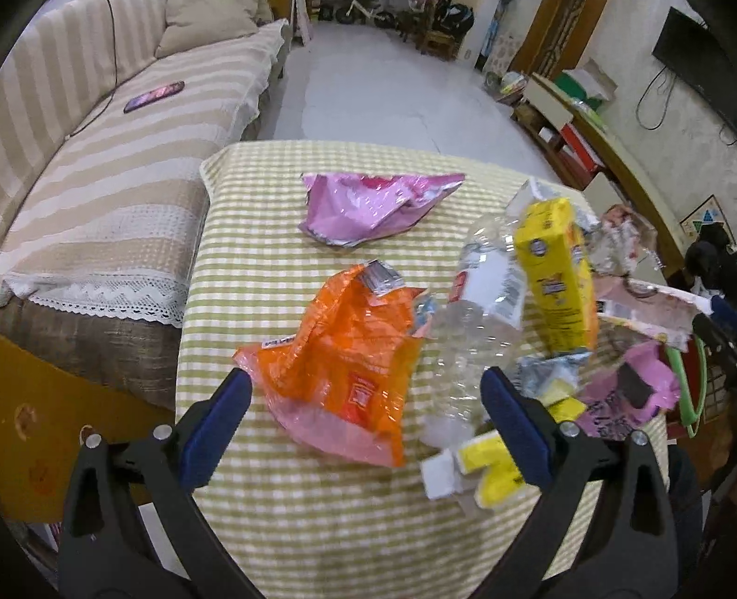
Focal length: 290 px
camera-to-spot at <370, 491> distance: 15.3 cm.
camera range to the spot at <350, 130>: 109.2 cm.
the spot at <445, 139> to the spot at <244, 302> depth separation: 100.1 cm.
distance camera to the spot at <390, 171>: 28.9 cm.
